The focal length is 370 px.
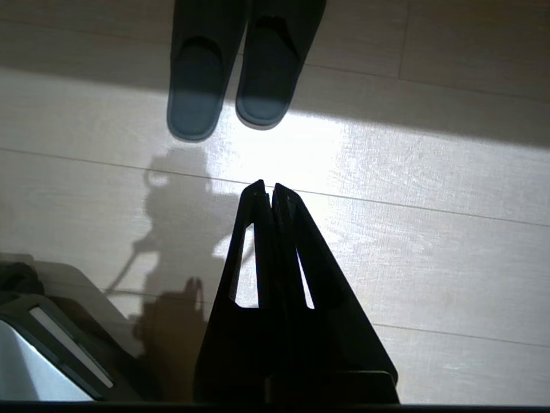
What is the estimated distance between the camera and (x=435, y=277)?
614 millimetres

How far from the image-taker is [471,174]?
2.008 ft

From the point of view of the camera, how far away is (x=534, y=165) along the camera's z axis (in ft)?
2.04

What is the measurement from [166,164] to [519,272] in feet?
1.94

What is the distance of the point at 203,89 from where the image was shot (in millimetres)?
544

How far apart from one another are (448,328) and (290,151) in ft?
1.26

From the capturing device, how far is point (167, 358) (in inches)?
22.44

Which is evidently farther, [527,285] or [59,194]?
[527,285]

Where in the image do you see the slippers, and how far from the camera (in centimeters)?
(266, 80), 54.6 centimeters

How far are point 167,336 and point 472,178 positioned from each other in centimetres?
54.5

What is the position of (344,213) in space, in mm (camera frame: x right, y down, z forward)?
(106, 11, 592)

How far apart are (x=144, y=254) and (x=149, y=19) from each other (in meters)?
0.36

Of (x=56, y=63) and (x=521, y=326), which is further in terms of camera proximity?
(x=521, y=326)

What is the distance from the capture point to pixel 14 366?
12.27 inches

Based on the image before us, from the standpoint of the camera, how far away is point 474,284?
622 mm

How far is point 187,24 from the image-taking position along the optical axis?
1.705ft

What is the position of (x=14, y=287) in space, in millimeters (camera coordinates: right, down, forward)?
(-345, 107, 456)
